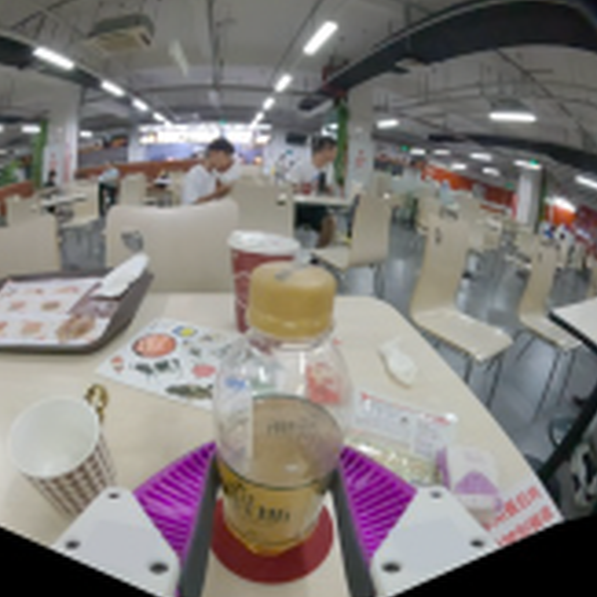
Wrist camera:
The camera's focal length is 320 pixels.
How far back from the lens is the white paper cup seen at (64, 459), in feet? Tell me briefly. 0.6 ft or so.
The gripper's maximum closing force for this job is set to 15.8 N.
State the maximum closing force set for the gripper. 15.8 N
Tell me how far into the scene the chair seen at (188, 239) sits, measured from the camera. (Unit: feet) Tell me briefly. It's roughly 2.5 ft from the lens.
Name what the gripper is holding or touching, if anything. a clear plastic bottle
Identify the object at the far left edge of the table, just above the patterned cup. It is a dark serving tray with a printed paper liner.
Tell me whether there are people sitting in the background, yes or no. Yes, people are sitting in the background.
